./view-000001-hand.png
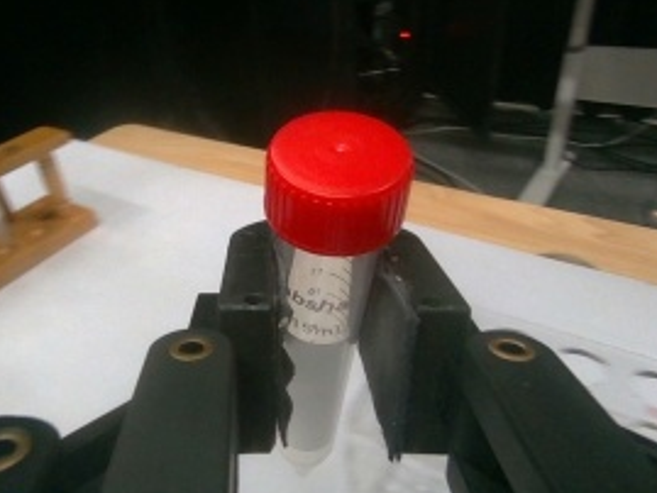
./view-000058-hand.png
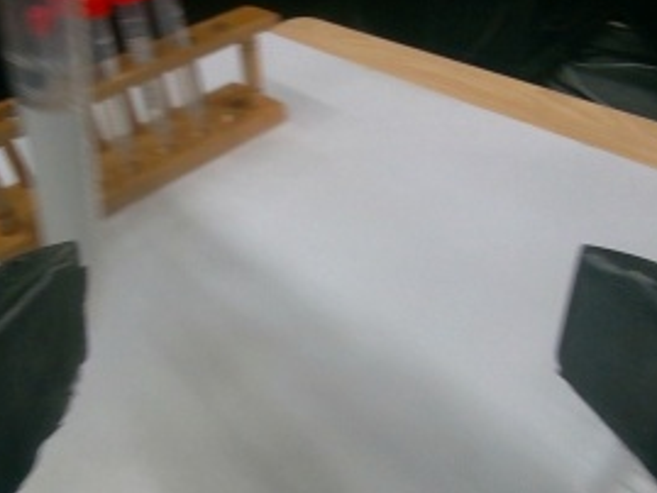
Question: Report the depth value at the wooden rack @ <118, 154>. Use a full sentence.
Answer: Along the camera's viewing axis, the wooden rack @ <118, 154> is 36.9 cm out.

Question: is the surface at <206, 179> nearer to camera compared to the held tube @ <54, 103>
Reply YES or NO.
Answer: NO

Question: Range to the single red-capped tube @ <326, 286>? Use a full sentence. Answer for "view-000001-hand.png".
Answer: The distance from the camera to the single red-capped tube @ <326, 286> is 8.4 cm.

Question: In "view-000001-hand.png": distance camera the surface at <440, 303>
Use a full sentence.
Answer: The z-distance from the camera to the surface at <440, 303> is 7.6 cm.

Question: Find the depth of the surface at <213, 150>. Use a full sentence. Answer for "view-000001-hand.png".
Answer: The distance from the camera to the surface at <213, 150> comes out to 59.4 cm.

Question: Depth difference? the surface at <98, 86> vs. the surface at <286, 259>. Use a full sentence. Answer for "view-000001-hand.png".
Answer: Compared with the surface at <286, 259>, the surface at <98, 86> is farther from the lens by 134.1 cm.

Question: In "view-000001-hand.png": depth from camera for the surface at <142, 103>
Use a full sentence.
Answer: Relative to the camera, the surface at <142, 103> sits at a depth of 158.4 cm.

